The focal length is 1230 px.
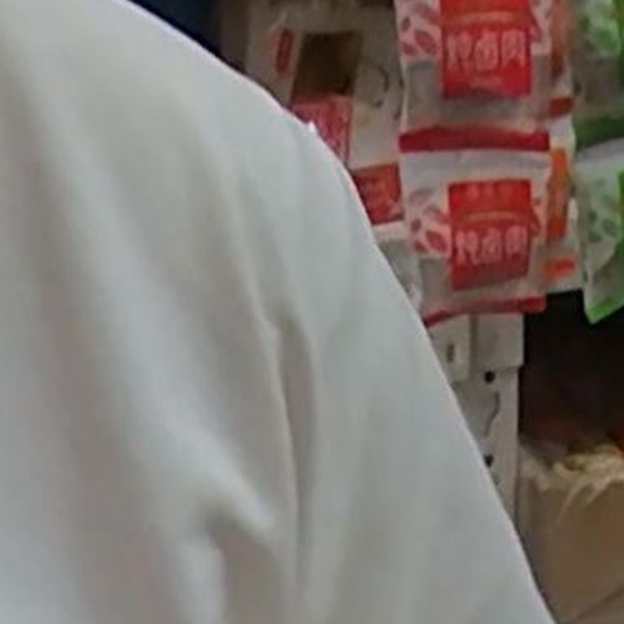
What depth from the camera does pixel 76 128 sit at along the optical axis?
0.183 metres

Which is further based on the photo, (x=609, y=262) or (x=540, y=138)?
(x=609, y=262)

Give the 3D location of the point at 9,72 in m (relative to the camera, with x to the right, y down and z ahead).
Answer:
(-0.044, -0.035, 0.179)

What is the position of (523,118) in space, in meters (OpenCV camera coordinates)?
(0.120, -0.110, 0.690)

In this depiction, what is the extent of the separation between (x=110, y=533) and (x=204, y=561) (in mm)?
15

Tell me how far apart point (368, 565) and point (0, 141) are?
0.335 ft

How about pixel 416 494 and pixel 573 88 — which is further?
pixel 573 88

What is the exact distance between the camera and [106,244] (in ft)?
0.598

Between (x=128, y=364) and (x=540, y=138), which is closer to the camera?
(x=128, y=364)

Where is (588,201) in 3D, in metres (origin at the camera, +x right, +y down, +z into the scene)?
(0.171, -0.069, 0.755)

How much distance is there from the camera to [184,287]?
0.186 m

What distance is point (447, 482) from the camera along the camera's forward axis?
241 millimetres

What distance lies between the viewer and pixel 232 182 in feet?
0.633

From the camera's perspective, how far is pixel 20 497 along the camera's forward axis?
17.8cm

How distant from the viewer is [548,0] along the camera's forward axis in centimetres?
66.8

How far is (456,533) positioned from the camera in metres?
0.246

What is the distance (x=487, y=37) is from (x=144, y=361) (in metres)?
0.529

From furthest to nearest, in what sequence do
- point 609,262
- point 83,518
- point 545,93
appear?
point 609,262, point 545,93, point 83,518

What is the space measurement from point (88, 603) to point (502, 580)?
10.7 cm

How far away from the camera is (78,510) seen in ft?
0.588

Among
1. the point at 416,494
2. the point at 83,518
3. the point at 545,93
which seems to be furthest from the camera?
the point at 545,93

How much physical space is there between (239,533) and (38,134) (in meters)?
0.066

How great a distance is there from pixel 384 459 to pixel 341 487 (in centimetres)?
1.2
